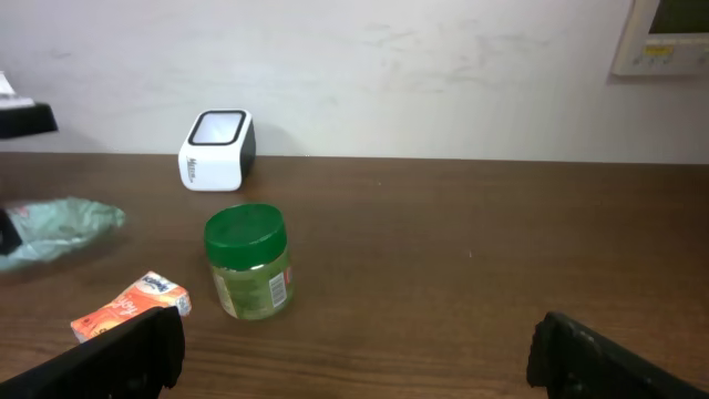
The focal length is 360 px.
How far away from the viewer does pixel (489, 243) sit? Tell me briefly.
Approximately 16.1 inches.

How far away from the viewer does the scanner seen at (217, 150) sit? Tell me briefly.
Approximately 19.9 inches.

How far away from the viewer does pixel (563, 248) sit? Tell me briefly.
Approximately 15.7 inches.

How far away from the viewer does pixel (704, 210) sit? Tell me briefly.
Approximately 18.3 inches.

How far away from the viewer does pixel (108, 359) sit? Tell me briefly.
Approximately 2.7 inches.

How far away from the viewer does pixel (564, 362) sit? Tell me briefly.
Approximately 3.1 inches.

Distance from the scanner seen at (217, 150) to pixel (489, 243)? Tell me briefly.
It comes to 14.9 inches.

